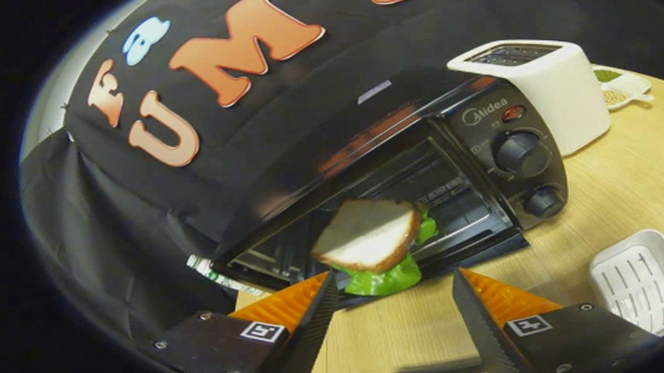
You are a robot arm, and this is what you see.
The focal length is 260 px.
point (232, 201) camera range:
95.7 cm.
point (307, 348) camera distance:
9.0 cm.
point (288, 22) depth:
54.1 cm.
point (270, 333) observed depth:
7.9 cm.
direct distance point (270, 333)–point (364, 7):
73.5 cm.
